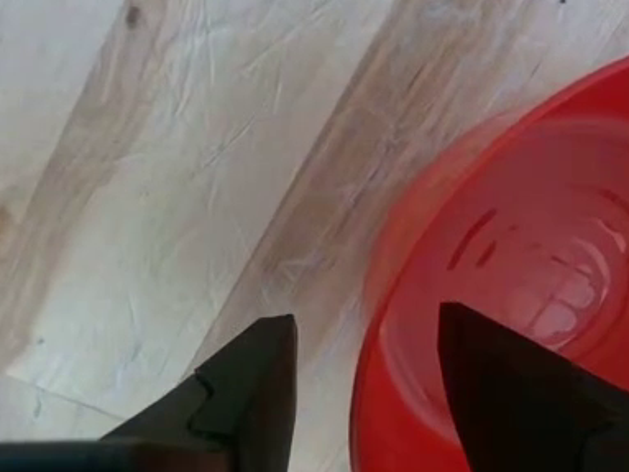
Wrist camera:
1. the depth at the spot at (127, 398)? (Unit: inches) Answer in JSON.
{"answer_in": 5.2}
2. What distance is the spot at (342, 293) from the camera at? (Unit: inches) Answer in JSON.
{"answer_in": 5.2}
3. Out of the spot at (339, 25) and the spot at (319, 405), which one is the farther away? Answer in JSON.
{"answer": "spot at (319, 405)"}
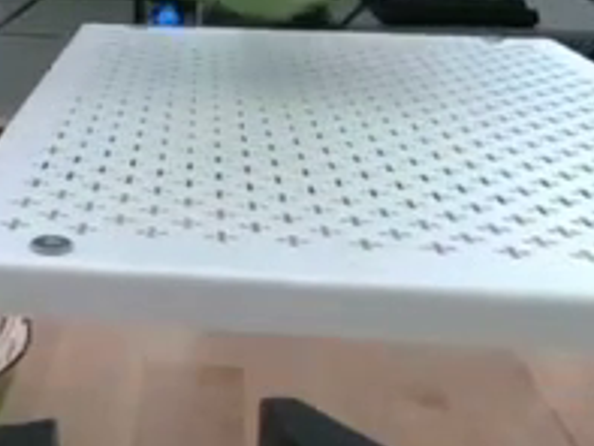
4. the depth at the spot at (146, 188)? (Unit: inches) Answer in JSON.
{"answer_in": 10.2}
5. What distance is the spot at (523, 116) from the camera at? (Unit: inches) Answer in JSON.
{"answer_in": 14.2}
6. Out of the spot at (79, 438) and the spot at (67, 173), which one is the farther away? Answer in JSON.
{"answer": "spot at (79, 438)"}
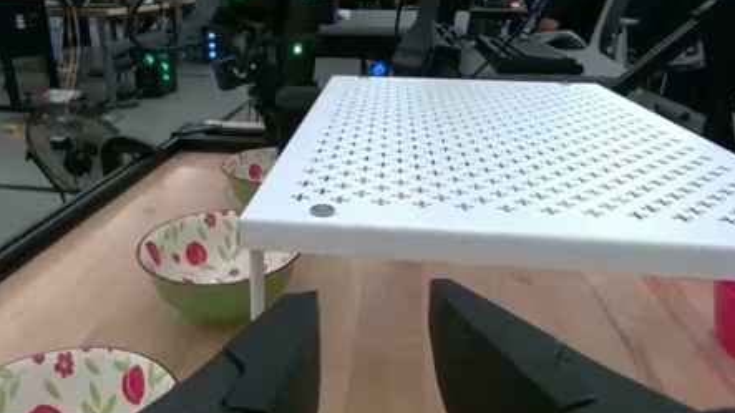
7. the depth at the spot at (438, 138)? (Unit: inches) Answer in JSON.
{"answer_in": 12.0}
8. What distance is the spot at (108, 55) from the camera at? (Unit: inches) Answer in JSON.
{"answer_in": 181.3}
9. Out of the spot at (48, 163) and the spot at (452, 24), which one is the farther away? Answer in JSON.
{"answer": "spot at (48, 163)"}
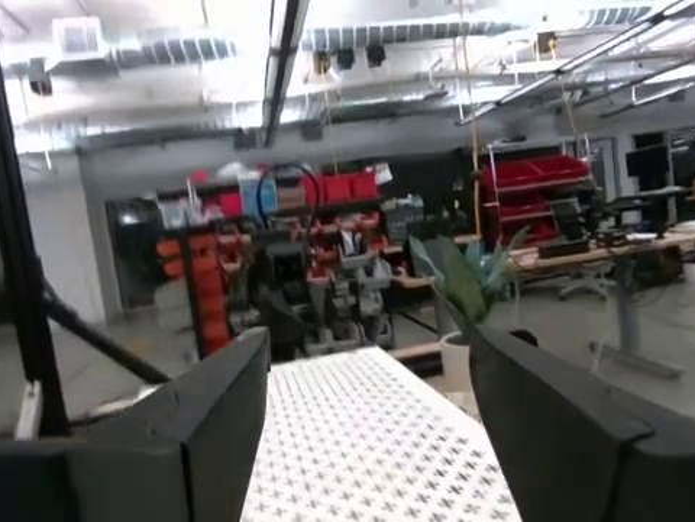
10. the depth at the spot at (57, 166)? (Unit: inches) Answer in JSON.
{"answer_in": 170.0}
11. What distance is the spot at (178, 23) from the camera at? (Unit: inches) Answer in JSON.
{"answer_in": 138.3}
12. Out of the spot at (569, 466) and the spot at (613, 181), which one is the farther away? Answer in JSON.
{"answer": "spot at (613, 181)"}
